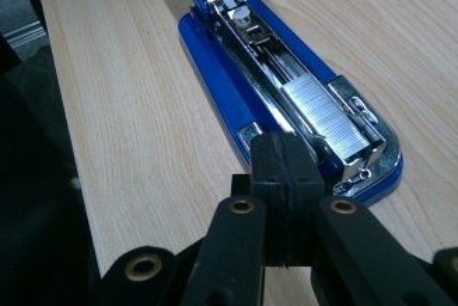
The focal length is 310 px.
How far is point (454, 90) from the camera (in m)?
0.141
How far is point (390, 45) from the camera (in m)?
0.157
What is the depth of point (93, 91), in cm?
16.6
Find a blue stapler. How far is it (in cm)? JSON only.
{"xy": [276, 91], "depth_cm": 12.1}
